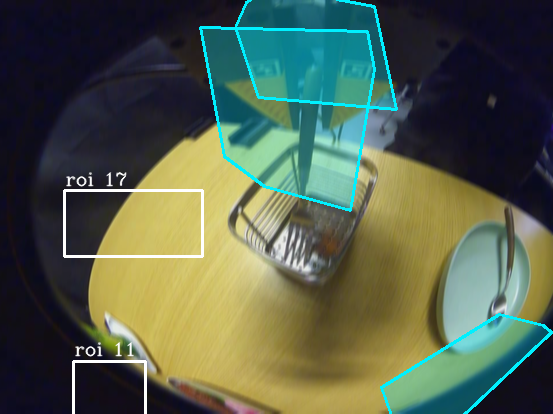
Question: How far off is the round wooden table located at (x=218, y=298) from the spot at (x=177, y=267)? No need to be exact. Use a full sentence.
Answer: The estimated distance from the round wooden table located at (x=218, y=298) to the spot at (x=177, y=267) is 7 centimeters.

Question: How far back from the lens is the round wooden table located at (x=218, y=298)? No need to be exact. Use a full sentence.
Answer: The estimated depth of the round wooden table located at (x=218, y=298) from the camera is 18 centimeters.

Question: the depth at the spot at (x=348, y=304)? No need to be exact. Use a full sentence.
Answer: Measured from the camera, the spot at (x=348, y=304) is 16 centimeters away.

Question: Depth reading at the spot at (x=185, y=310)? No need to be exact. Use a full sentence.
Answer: From the lens, the spot at (x=185, y=310) is about 18 centimeters away.

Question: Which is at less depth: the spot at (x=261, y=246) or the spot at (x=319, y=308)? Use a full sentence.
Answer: Of the spot at (x=261, y=246) and the spot at (x=319, y=308), the one in front from the camera's view is the spot at (x=319, y=308).

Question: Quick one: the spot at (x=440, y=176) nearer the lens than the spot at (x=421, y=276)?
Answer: No

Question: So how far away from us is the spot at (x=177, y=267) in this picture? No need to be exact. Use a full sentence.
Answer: In this image, the depth of the spot at (x=177, y=267) is roughly 21 centimeters.

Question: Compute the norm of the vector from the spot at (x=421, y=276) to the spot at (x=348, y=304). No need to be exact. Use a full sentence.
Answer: From the spot at (x=421, y=276) to the spot at (x=348, y=304) it is 9 centimeters.

